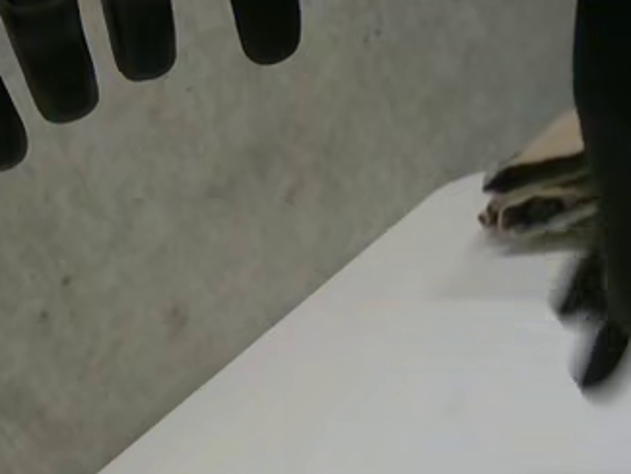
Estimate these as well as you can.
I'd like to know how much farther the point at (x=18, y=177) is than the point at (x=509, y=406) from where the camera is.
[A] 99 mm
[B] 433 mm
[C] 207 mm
[C] 207 mm
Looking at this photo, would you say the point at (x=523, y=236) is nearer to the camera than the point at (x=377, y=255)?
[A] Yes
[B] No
[A] Yes
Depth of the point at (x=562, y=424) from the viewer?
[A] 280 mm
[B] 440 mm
[B] 440 mm
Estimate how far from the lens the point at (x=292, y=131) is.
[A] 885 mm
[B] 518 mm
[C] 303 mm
[A] 885 mm
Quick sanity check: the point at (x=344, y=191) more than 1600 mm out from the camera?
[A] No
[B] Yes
[A] No
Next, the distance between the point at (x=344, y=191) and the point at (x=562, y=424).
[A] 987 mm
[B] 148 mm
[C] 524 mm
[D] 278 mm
[C] 524 mm
